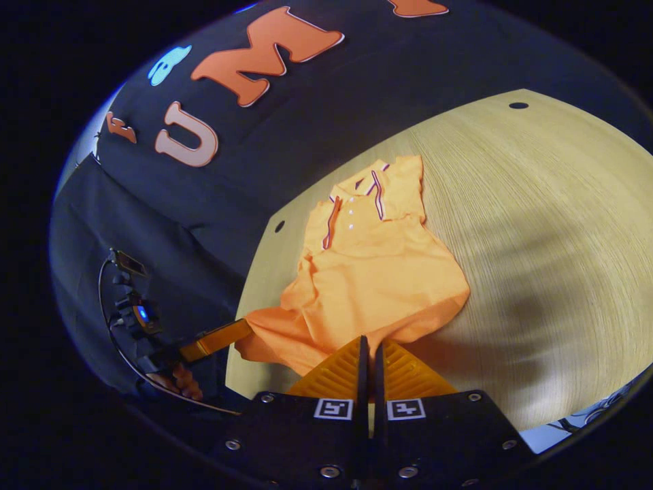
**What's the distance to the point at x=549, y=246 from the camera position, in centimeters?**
Its depth is about 14.2 cm.

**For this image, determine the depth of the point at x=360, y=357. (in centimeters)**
Somewhere near 11.2 cm.

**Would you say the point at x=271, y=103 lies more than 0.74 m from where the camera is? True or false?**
False.

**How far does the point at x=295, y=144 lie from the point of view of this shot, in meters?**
That's 0.612 m.

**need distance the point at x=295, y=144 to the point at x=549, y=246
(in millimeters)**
Looks like 679 mm.

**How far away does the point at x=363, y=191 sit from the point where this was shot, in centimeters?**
Roughly 46.1 cm from the viewpoint.

